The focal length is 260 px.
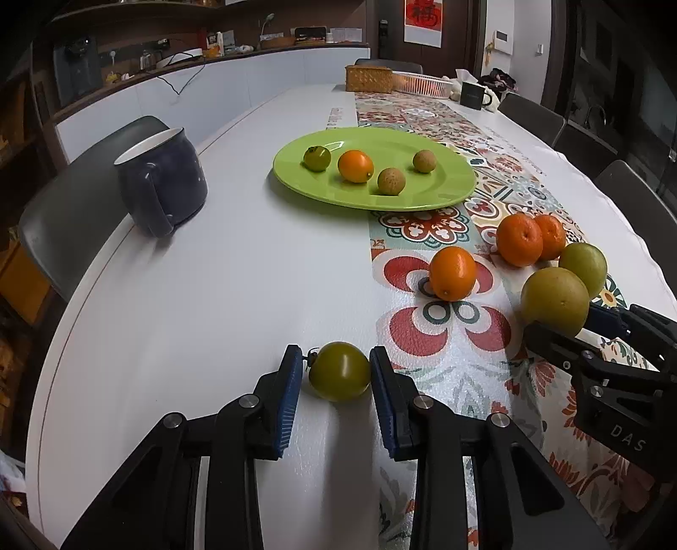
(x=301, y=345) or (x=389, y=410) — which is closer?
(x=389, y=410)

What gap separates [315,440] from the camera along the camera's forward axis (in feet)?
0.357

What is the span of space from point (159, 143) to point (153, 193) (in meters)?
0.092

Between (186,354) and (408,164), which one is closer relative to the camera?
(186,354)

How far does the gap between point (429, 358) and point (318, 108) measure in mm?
601

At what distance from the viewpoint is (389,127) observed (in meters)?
0.394

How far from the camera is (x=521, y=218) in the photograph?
15.8 cm

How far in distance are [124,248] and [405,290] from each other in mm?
274

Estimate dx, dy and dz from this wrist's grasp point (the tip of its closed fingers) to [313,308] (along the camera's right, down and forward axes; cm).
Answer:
(-1.3, -2.2, 2.6)

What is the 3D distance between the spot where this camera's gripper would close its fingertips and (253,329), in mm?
52

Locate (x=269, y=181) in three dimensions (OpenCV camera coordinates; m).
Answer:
(-0.072, -0.117, 0.263)

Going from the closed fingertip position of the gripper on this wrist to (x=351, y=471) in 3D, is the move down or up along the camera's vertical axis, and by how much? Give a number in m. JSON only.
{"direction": "down", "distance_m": 0.050}

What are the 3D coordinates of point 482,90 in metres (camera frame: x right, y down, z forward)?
(0.517, -0.694, 0.604)

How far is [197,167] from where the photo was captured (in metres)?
0.209

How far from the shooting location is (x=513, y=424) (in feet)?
0.187

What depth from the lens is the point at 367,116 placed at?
1.467 feet

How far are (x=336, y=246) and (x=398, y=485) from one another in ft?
0.523

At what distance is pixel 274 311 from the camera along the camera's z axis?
15.6 centimetres

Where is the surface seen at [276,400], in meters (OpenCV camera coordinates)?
(-0.019, 0.037, 0.078)

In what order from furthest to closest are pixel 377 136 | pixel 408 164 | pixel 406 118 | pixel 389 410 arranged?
pixel 406 118 > pixel 377 136 > pixel 408 164 > pixel 389 410

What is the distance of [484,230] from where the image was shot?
204 mm

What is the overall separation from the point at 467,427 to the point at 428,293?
10.6 centimetres

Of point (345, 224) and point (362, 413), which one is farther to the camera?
point (345, 224)

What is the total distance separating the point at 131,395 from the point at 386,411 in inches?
6.02

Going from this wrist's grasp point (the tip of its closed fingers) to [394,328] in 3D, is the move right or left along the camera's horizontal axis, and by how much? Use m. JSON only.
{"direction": "right", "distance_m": 0.035}

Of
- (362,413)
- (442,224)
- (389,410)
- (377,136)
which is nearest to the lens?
(389,410)

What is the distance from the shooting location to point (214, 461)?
0.157ft
